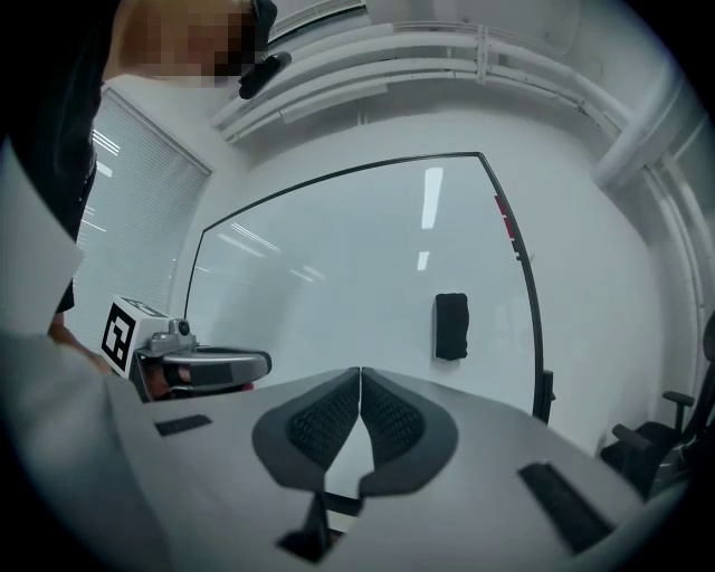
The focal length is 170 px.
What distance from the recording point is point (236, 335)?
43.8 centimetres

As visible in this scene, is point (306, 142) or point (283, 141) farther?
point (283, 141)

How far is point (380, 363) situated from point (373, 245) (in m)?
0.260

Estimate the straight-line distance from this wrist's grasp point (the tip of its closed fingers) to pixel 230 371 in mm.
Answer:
111

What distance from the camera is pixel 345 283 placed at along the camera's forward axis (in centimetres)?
38.3

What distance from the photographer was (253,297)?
0.452 m

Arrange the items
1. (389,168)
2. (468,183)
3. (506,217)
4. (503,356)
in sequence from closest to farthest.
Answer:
(503,356), (506,217), (468,183), (389,168)

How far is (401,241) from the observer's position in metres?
0.371

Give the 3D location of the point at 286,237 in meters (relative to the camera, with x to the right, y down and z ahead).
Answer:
(-0.215, -0.140, 0.471)

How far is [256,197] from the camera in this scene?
3.593 ft

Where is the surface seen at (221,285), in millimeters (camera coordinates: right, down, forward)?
(-497, 4, 515)

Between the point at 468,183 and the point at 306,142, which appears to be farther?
the point at 306,142

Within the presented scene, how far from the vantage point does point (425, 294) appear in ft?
1.082

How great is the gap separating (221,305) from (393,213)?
62.0 cm

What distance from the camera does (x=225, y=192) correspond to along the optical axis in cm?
109.1

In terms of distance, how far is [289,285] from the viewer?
0.424m

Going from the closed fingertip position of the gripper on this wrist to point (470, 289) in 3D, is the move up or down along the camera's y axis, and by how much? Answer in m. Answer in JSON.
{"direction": "up", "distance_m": 0.042}

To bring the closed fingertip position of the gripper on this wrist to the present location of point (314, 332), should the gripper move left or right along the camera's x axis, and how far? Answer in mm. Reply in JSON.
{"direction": "left", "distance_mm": 95}

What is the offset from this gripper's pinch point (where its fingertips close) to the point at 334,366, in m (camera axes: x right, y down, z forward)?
(-0.045, 0.125, 0.234)

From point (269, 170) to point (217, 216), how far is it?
0.569 m

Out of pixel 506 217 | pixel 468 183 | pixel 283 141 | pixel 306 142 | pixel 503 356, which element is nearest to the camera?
pixel 503 356

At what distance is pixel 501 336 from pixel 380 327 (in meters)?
0.245

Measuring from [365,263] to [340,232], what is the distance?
11.3cm

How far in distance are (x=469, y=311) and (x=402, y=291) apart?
5.57 inches

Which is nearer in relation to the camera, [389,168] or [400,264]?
[400,264]

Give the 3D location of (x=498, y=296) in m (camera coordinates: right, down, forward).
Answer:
(0.283, 0.025, 0.285)

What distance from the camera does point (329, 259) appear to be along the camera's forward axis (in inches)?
16.16
